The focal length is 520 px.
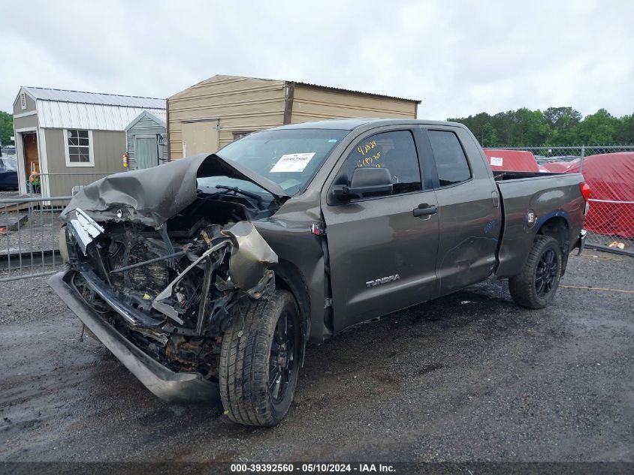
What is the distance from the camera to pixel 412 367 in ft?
13.8

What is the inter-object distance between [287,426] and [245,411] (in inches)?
15.6

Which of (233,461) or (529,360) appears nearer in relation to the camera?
(233,461)

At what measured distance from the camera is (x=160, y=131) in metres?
17.4

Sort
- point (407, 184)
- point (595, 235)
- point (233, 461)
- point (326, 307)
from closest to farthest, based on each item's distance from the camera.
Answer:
1. point (233, 461)
2. point (326, 307)
3. point (407, 184)
4. point (595, 235)

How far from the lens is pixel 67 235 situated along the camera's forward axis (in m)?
3.66

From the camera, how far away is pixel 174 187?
9.83 feet

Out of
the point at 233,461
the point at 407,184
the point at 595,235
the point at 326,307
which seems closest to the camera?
the point at 233,461

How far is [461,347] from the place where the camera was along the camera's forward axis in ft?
15.3

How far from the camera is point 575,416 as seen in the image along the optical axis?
3.45 m

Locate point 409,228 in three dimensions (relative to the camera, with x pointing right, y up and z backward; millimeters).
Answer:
(715, 70, -4008)

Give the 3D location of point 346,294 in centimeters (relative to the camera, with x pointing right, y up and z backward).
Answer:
(21, -40, -362)

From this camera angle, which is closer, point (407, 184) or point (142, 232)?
point (142, 232)

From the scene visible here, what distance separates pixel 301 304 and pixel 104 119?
1917 cm

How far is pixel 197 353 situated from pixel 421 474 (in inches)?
56.9

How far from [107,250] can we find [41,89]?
66.3 ft

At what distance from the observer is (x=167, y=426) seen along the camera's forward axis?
3.27 metres

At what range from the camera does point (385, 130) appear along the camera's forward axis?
4.19 m

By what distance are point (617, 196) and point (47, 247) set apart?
34.0ft

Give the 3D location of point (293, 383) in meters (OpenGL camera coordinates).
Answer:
(-0.16, -0.97, -3.43)

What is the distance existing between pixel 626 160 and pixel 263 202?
923 centimetres

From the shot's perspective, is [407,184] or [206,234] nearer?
[206,234]

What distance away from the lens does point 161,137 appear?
16809mm
